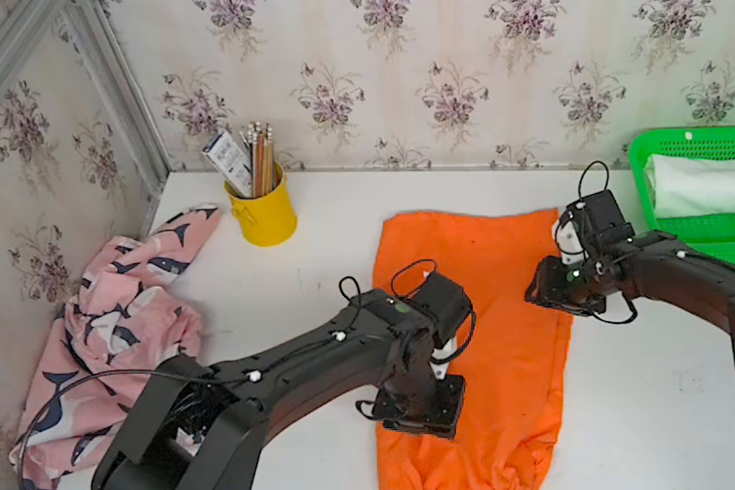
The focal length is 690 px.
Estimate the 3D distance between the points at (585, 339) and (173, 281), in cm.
63.4
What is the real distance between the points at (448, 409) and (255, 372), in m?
0.323
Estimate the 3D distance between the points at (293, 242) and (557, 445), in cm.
53.0
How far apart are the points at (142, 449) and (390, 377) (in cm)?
22.7
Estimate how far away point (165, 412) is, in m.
0.475
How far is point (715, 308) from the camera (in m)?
0.643
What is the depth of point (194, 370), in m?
0.498
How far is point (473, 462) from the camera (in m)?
0.850
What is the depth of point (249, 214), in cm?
105.3
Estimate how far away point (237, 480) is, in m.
0.458
